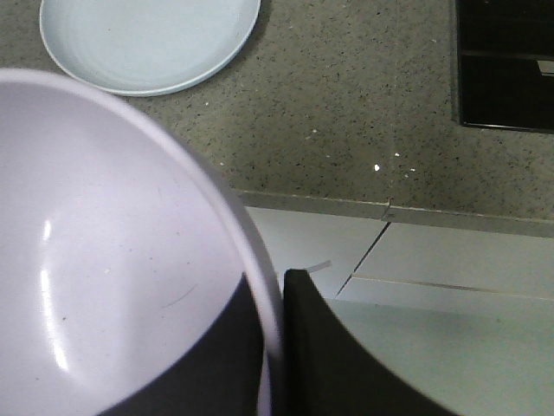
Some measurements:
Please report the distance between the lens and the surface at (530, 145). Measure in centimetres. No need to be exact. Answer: It's roughly 38 cm from the lens.
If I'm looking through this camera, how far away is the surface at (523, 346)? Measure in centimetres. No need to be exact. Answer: Looks like 107 cm.
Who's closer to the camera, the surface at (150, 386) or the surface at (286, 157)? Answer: The surface at (150, 386), it seems.
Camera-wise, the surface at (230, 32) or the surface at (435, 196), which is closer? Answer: Should be the surface at (435, 196).
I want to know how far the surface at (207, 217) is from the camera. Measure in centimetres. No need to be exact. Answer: The surface at (207, 217) sits about 14 cm away.
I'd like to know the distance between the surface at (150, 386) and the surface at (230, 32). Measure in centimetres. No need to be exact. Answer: The distance is about 43 cm.
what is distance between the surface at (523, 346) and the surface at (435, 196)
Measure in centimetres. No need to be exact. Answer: That's roughly 92 cm.
